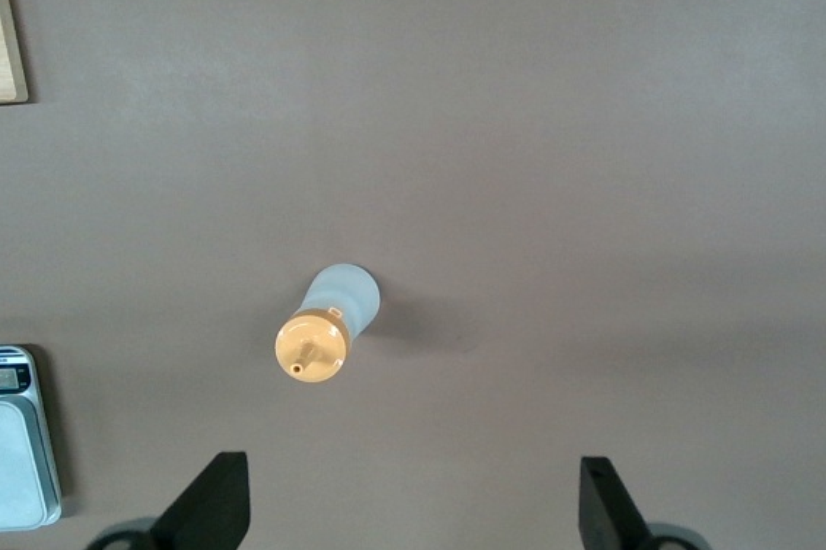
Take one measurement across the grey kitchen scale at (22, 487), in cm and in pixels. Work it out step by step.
True span ≈ 19.3 cm
Opposite edges: (23, 349), (23, 528)
Span in the image = 528 - 349 = 179 px
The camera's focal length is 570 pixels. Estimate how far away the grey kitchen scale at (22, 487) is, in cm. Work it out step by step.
Distance = focal length * true span / span in the image = 570 * 19.3 / 179 = 61.5 cm
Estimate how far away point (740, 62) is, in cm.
52.5
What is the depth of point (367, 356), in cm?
58.8
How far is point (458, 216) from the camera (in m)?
0.56
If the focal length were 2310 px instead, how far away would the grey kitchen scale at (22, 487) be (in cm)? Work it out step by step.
Distance = focal length * true span / span in the image = 2310 * 19.3 / 179 = 249.1 cm
